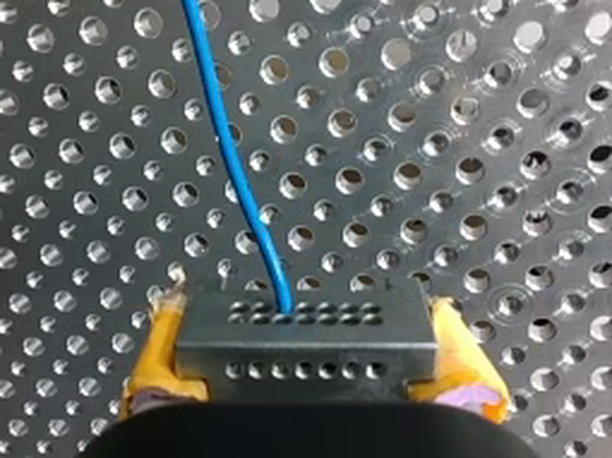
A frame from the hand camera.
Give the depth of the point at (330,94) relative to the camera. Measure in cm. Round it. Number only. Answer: 24
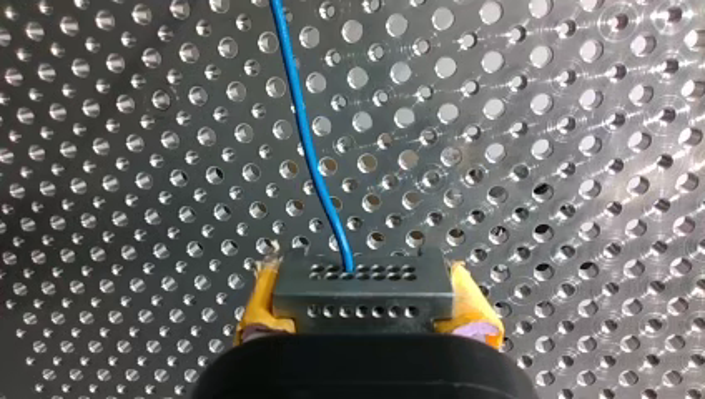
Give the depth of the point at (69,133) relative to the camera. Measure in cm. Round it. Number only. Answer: 27
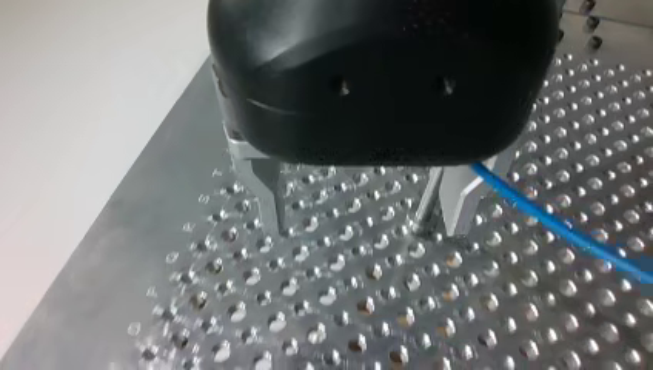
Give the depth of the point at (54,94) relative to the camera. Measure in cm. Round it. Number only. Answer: 31
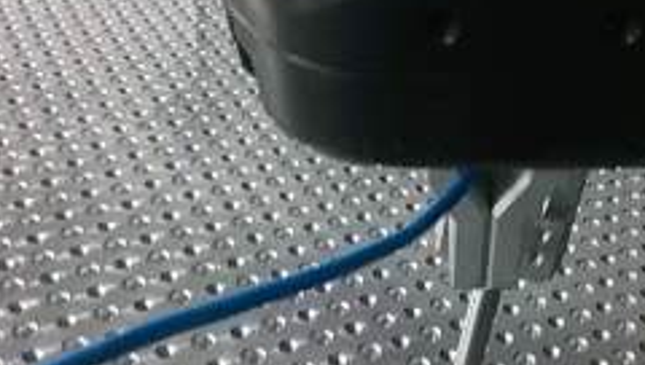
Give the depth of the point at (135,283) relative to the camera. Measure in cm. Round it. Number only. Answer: 35
